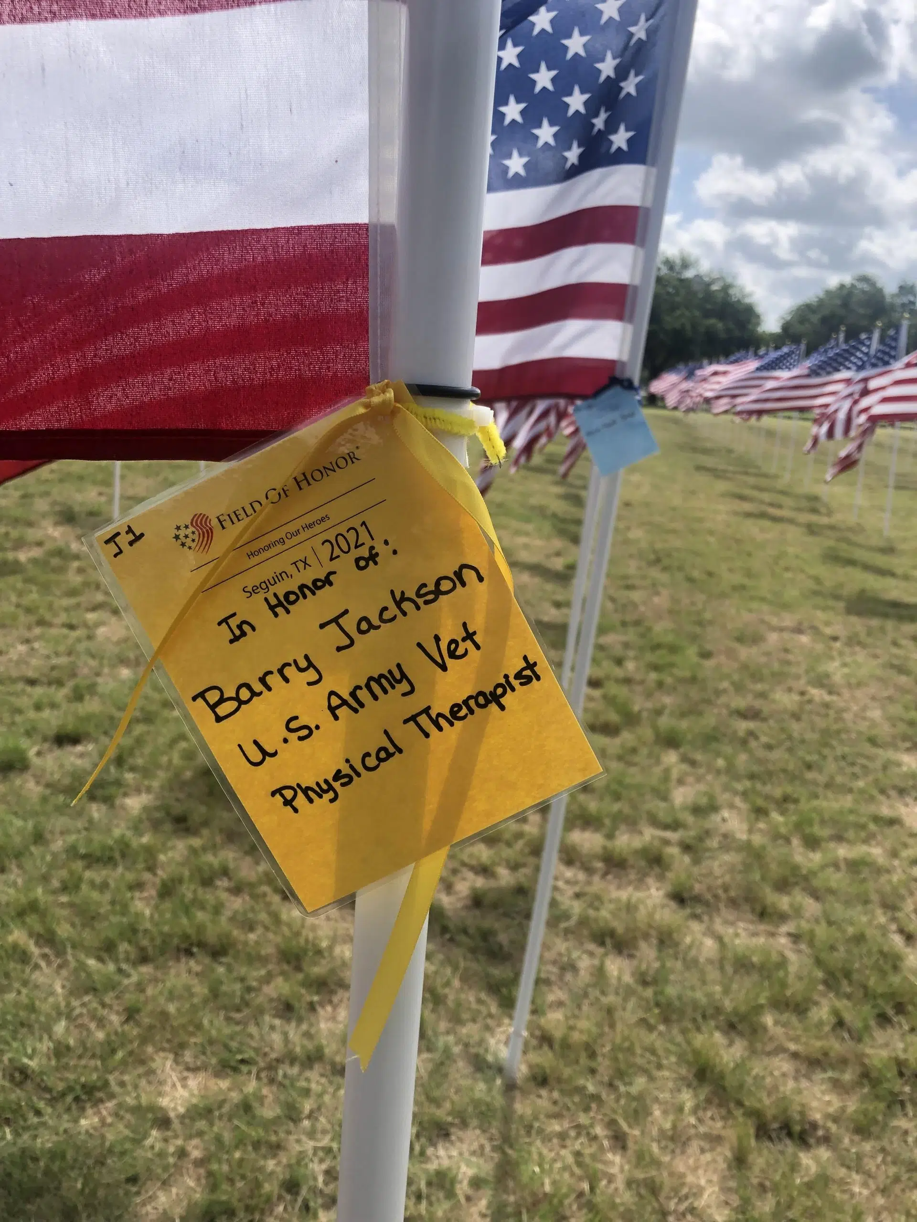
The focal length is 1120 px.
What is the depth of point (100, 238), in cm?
38.7
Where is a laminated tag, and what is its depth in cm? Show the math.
Position in the image: (347, 649)
Endpoints: (223, 466), (472, 832)
Span in pixels = √((472 − 223)² + (832 − 466)²) = 443 px
Physical span ≈ 14.3 cm
Distance from the camera = focal length × physical span ÷ span in pixels = 1120 × 14.3 ÷ 443 = 36.2 cm
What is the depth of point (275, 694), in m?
0.360
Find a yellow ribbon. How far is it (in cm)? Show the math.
Position in the image: (470, 504)
Endpoints: (362, 1066), (401, 382)
Span in pixels = √((401 − 362)² + (1066 − 382)²) = 685 px
Physical span ≈ 22.1 cm
Distance from the camera = focal length × physical span ÷ span in pixels = 1120 × 22.1 ÷ 685 = 36.1 cm
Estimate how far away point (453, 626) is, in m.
0.364
